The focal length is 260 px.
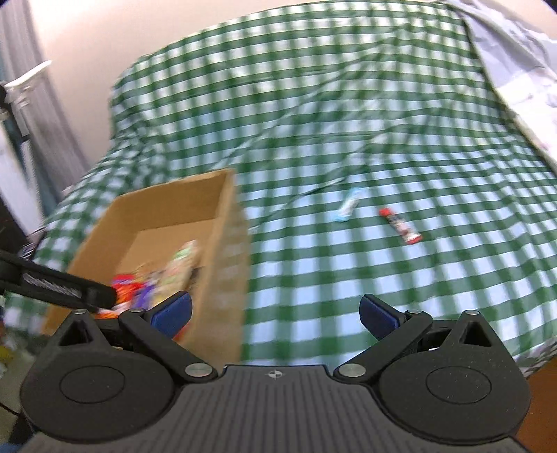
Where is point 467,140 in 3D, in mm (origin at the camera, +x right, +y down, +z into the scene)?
(544, -260, 560)

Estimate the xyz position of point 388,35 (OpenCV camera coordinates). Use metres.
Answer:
(0.310, -0.544, 0.517)

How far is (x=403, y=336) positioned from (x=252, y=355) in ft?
0.954

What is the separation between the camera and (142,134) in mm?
696

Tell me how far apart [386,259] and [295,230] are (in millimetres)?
182

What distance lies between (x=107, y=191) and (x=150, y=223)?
0.157m

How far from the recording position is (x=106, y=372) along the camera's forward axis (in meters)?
0.047

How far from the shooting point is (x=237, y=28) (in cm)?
55.3

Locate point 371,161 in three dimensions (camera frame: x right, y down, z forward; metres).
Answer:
(0.226, -0.170, 0.576)

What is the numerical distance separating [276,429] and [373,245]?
1.347 feet

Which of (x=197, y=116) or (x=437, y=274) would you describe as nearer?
(x=437, y=274)

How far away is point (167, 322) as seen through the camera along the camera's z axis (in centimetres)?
10.3

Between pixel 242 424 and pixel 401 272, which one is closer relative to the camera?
pixel 242 424

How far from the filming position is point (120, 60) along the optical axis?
680 mm

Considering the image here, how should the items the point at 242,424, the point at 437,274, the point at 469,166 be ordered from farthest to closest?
the point at 469,166
the point at 437,274
the point at 242,424

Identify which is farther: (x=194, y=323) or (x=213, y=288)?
(x=213, y=288)

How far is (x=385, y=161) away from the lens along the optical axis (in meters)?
0.579

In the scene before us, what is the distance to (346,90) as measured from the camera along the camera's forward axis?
572 millimetres

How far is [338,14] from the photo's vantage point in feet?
1.688

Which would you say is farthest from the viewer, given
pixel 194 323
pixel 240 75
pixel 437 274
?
pixel 240 75

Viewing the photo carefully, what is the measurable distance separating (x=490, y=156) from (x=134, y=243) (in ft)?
3.017

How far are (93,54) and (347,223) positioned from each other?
109.3cm

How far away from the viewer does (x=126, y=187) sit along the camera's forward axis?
597mm
